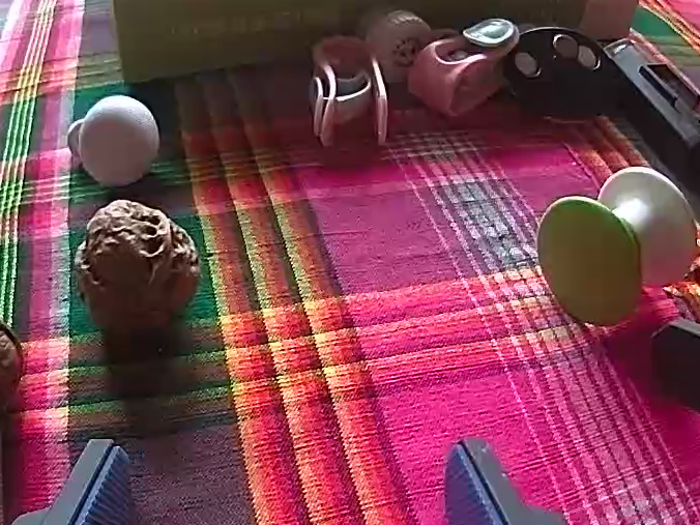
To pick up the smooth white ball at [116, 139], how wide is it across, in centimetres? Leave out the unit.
2.5
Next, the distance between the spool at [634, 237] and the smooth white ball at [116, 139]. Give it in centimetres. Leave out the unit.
13.5
